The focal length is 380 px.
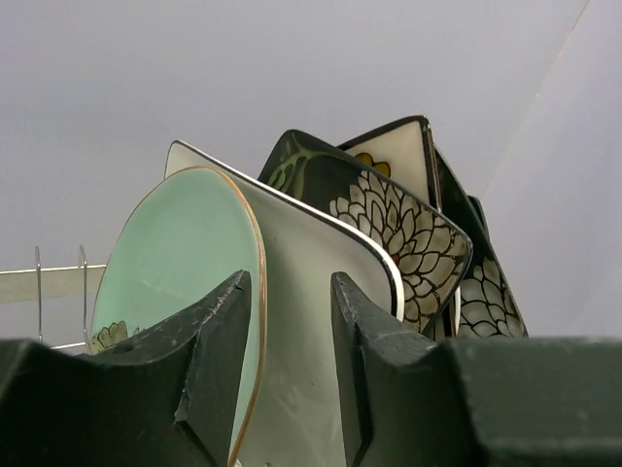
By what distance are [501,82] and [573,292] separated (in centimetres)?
34.5

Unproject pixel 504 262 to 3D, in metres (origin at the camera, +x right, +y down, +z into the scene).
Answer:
(0.359, 0.045, 0.677)

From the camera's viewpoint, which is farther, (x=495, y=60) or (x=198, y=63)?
(x=495, y=60)

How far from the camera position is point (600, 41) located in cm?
55.5

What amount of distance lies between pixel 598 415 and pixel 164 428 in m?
0.059

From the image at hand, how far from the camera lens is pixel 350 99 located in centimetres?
48.3

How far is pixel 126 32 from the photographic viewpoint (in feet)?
1.097

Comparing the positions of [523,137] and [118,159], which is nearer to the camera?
[118,159]

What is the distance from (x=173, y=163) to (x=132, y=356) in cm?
24.1

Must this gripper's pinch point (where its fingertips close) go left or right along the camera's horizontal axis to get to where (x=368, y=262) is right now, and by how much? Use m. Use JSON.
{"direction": "right", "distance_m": 0.030}

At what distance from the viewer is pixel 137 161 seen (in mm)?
396

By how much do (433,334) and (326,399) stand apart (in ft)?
0.246

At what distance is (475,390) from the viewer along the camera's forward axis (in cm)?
3.1

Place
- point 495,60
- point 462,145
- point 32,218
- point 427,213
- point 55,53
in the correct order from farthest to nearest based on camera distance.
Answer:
point 462,145 > point 495,60 > point 32,218 > point 55,53 > point 427,213

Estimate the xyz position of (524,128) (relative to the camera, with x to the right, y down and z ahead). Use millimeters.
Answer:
(377, -185, 647)

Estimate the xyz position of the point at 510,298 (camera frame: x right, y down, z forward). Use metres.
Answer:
(0.140, 0.041, 0.255)

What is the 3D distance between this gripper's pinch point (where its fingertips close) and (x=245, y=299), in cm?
2.6

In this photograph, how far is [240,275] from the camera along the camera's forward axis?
0.135 m

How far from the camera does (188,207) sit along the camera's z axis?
221mm

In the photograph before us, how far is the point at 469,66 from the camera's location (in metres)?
0.542

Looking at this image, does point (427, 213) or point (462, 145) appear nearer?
point (427, 213)

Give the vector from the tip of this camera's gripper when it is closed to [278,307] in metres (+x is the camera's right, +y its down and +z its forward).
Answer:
(-0.007, 0.017, 0.031)

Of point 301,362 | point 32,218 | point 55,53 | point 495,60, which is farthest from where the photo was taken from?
point 495,60

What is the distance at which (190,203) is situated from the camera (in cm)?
22.0

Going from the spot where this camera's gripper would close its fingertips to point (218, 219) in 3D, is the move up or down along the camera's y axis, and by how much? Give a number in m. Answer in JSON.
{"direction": "up", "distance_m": 0.026}

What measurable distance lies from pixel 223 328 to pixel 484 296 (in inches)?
8.73

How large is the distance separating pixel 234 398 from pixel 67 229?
14.53 inches
